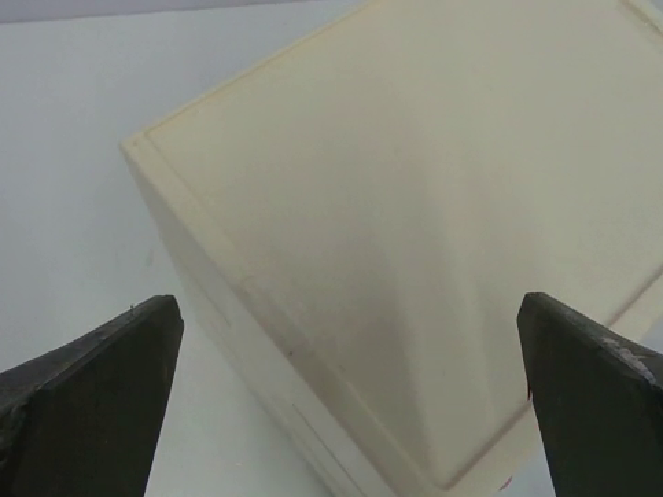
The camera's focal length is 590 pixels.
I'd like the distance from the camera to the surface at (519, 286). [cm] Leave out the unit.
21

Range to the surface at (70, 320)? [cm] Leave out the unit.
43

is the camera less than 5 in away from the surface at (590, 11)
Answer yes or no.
No

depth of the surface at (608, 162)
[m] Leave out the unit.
0.23

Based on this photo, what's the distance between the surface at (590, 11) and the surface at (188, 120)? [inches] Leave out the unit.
7

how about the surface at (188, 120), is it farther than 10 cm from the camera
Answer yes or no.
Yes

